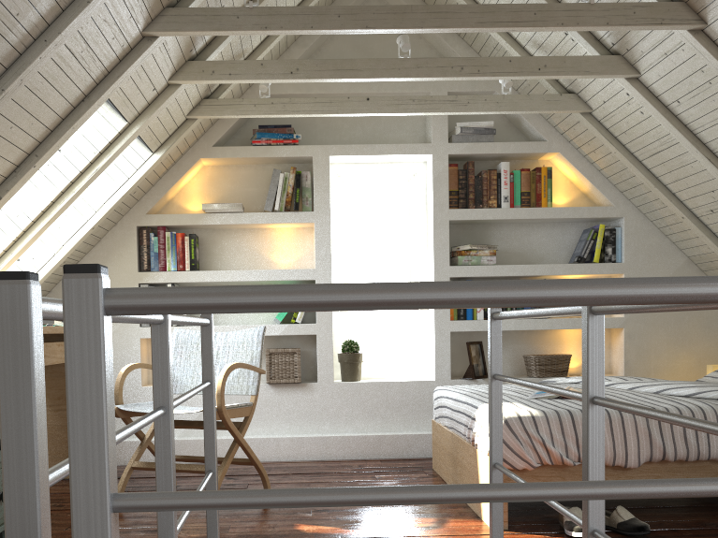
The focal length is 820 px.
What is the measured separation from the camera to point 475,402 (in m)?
3.46

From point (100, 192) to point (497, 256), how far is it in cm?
237

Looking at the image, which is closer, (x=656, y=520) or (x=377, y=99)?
(x=656, y=520)

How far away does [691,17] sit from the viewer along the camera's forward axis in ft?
10.8

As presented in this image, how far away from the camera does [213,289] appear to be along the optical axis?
68 cm

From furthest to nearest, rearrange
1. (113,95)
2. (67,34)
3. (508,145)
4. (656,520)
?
1. (508,145)
2. (113,95)
3. (656,520)
4. (67,34)

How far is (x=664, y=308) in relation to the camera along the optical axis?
48.9 inches

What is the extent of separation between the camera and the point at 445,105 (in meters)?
4.44

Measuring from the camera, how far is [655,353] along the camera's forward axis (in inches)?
196

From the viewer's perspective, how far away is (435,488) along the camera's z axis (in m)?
0.68

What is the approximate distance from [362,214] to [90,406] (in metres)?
4.65

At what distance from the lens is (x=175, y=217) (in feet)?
15.8

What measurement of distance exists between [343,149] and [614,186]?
63.5 inches

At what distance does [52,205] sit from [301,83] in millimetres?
1786

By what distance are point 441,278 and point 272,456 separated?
1.44m

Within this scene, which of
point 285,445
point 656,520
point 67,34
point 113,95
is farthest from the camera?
point 285,445

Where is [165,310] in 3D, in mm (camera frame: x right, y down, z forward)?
(-160, 34, 674)

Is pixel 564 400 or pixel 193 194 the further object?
pixel 193 194

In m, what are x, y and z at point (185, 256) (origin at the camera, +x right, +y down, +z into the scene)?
(-1.02, -0.07, 4.84)

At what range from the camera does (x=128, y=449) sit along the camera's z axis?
4630 mm

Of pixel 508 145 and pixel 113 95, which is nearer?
pixel 113 95

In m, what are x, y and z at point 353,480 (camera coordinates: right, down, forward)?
(-0.03, 1.06, 4.06)

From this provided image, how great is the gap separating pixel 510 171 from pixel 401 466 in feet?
6.39
